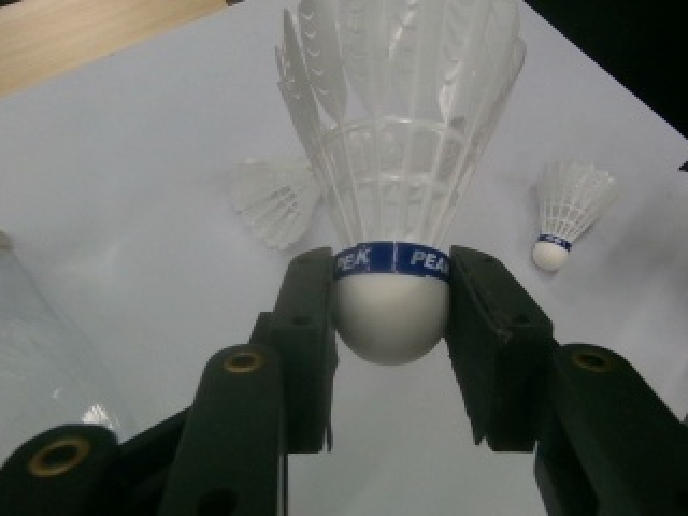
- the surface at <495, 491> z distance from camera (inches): 11.6
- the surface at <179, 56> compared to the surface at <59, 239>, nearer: surface at <59, 239>
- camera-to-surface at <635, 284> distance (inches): 15.1
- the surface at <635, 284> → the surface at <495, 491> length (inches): 8.3
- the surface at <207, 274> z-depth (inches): 12.3
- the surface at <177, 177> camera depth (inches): 13.2
